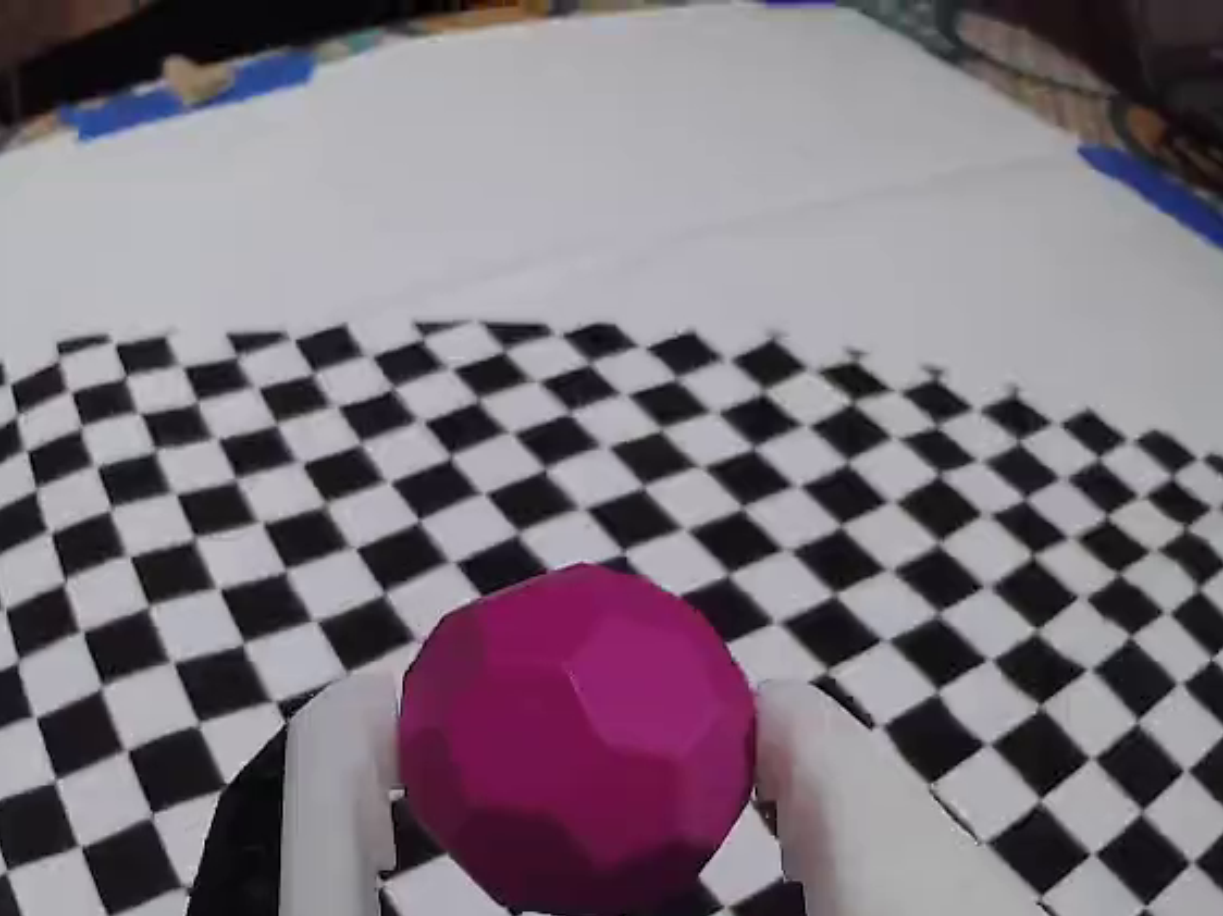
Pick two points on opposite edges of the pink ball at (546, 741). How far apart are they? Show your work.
Real span: about 3.6 cm
Endpoints: (401, 741), (751, 741)
Span in the image = 751 - 401 = 350 px
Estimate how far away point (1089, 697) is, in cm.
29.0
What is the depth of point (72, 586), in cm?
28.4
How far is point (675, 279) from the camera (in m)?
0.42
